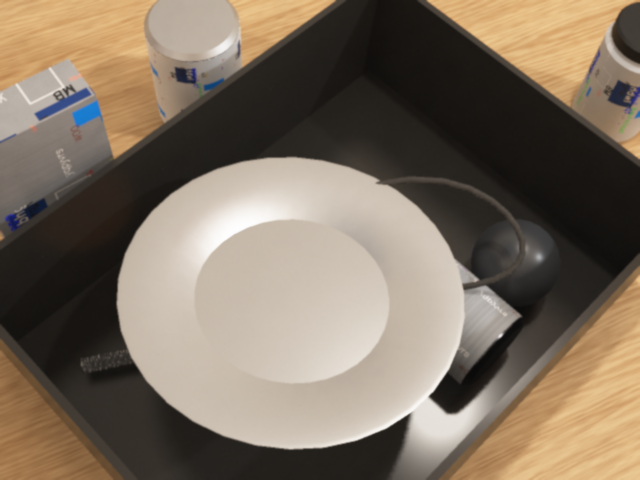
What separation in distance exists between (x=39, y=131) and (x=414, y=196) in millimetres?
317

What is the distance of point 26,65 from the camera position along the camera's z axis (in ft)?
2.587

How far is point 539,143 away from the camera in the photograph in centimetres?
68.5

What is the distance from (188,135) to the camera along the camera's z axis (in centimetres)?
64.3

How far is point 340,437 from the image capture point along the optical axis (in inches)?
20.44

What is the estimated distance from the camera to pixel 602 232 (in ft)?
2.286

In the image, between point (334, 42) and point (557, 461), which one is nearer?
point (557, 461)

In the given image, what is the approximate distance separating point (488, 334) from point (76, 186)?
29.8 cm

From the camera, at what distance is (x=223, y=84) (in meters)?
0.637

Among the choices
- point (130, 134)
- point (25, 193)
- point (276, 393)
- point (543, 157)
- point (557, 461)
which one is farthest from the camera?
point (130, 134)

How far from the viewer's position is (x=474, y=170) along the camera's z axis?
752 mm

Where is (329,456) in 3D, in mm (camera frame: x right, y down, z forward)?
(7, 154, 629)

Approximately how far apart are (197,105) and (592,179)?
30.0cm

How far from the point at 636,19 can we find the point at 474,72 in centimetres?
13.4

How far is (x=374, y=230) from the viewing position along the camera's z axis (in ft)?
2.043

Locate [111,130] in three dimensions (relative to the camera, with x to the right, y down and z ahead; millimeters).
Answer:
(-179, -94, 759)

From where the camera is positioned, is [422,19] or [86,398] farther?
[422,19]
